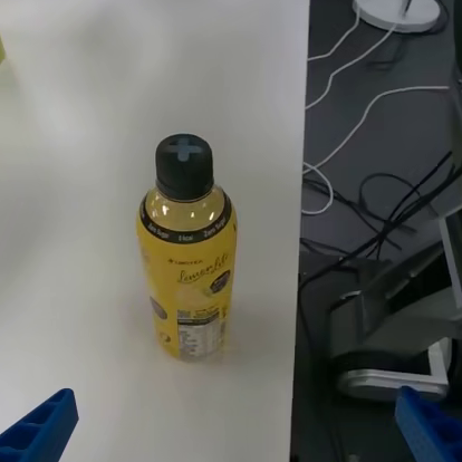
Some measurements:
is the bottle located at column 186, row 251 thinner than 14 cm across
Yes.

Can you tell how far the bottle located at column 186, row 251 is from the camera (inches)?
Approximately 9.9 in.

